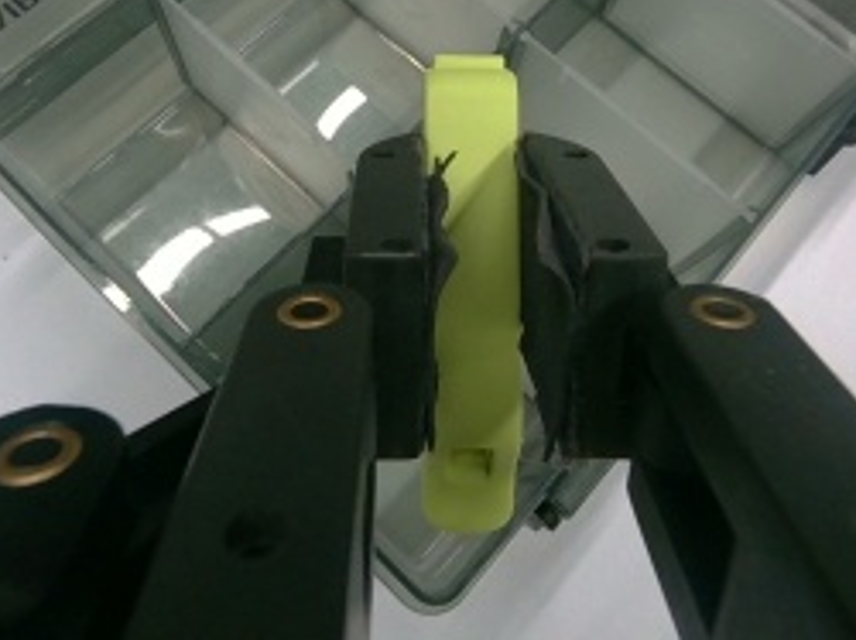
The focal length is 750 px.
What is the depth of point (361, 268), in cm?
7.4
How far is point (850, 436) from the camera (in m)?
0.056
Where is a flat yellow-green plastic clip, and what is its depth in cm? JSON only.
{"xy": [474, 278], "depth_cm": 9.4}
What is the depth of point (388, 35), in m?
0.206
